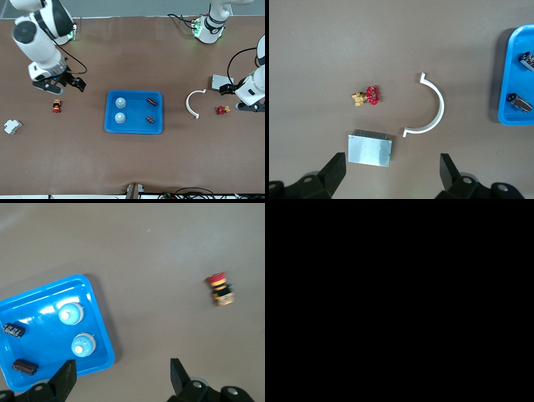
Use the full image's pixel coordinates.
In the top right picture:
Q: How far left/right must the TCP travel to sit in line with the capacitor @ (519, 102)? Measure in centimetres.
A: 32.8 to the right
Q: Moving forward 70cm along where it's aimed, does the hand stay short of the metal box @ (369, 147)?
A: no
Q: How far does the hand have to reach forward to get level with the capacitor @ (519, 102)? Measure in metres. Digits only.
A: 0.275
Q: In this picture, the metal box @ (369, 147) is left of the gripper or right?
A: left
